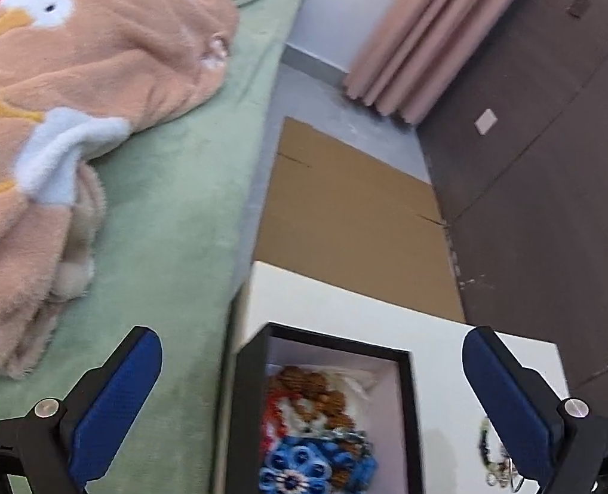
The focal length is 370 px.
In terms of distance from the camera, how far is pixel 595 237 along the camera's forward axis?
701 millimetres

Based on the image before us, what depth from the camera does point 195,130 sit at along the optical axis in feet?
1.17

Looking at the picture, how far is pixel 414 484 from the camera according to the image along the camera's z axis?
0.18 metres

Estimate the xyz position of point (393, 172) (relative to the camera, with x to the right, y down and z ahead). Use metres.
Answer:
(0.350, -0.290, 1.390)

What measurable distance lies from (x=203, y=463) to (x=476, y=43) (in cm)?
167.1

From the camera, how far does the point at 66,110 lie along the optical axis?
0.20 m

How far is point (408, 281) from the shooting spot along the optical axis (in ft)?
3.46

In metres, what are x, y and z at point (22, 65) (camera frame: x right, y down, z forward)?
(-0.214, -0.131, 0.190)

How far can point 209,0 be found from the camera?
1.361 ft

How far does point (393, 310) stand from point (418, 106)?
4.841 feet

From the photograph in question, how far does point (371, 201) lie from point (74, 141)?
1.08 meters

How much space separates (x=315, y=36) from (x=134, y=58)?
1401 millimetres

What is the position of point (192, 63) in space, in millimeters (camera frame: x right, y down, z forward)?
(-131, -213, 377)

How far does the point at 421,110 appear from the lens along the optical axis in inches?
61.53

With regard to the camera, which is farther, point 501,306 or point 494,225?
point 494,225

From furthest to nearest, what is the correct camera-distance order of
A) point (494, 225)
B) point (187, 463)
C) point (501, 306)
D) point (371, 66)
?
1. point (371, 66)
2. point (494, 225)
3. point (501, 306)
4. point (187, 463)

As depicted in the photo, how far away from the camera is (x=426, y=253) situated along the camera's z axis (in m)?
1.17

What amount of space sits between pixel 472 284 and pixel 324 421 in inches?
39.56

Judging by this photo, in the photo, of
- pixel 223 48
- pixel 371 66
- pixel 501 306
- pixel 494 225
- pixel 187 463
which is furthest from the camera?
pixel 371 66

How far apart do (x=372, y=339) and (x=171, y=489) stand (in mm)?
199

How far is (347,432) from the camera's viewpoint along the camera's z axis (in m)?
0.21

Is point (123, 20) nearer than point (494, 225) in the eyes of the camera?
Yes
